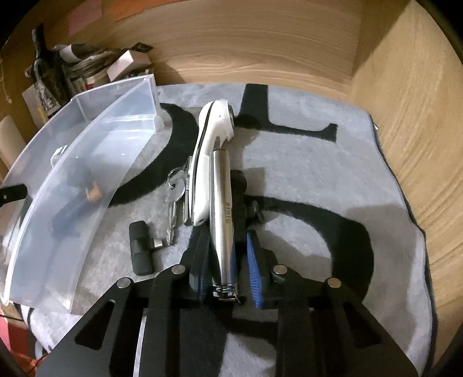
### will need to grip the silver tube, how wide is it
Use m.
0.014

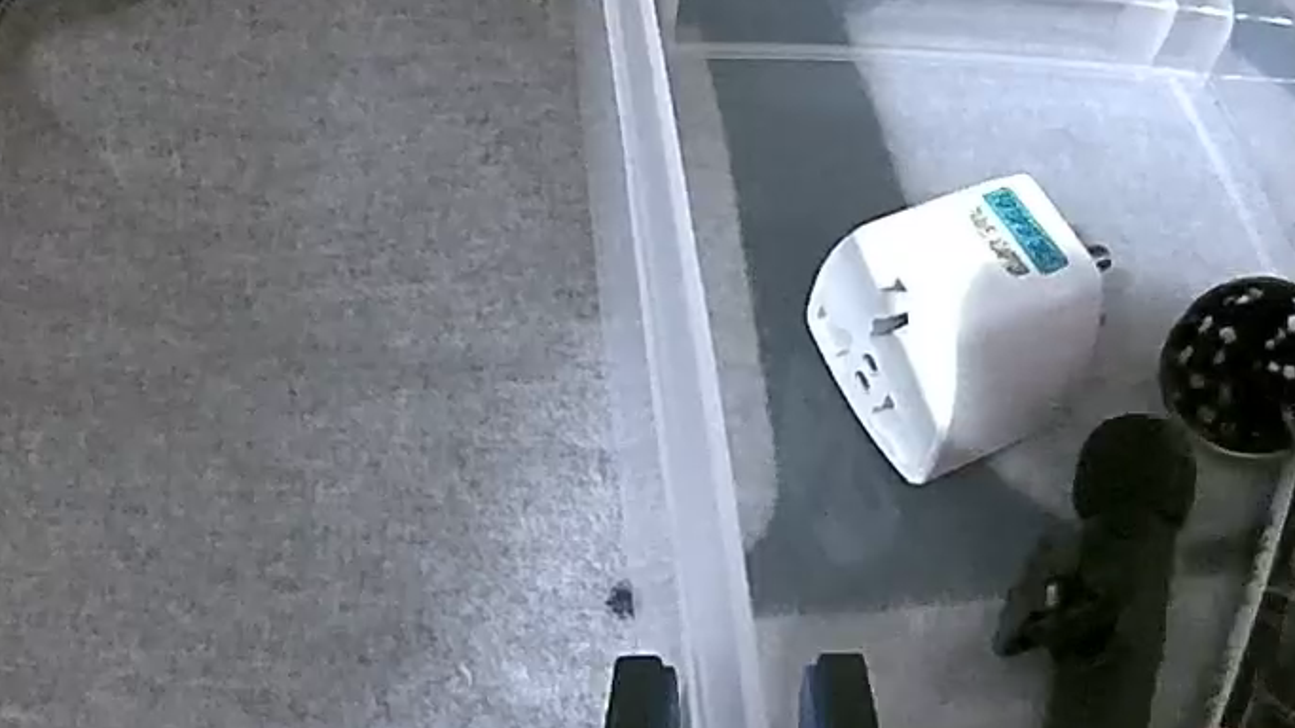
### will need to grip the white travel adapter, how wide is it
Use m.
0.044

